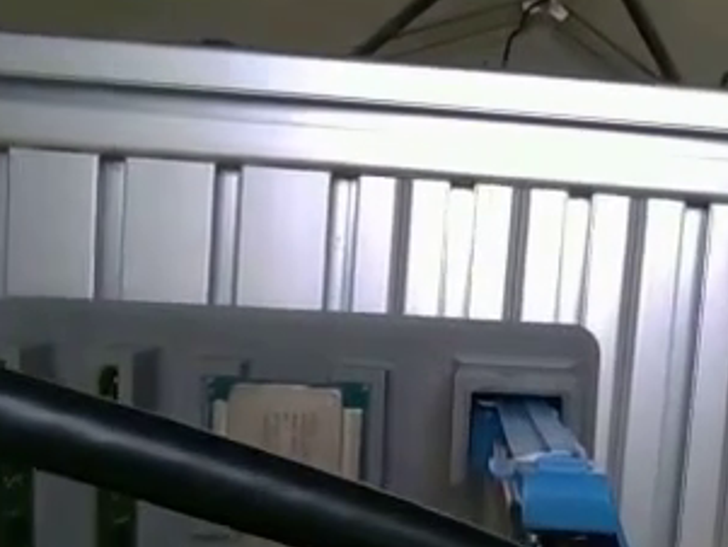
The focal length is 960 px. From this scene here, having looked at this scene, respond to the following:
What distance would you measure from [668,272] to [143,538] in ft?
0.663

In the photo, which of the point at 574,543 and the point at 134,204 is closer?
the point at 574,543

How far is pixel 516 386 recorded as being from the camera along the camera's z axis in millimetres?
278

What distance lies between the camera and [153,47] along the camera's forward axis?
0.339 metres

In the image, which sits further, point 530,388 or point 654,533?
point 654,533

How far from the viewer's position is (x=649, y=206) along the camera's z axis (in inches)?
12.54

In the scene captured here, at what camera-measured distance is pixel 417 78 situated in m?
0.328

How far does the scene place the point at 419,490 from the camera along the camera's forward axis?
315 millimetres

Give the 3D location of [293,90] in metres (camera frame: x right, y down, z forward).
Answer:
(-0.022, -0.060, 0.333)

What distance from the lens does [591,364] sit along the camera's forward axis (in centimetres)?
31.4

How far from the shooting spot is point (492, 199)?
1.065ft

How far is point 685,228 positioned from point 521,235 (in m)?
0.057

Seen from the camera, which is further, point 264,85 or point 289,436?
point 264,85

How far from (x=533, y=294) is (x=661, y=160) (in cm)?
6.3

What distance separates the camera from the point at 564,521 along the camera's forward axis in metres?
0.156

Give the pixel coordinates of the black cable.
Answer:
(211, 475)

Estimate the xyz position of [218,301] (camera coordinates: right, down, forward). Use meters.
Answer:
(-0.048, 0.010, 0.335)

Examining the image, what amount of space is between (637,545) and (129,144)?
22.1 cm
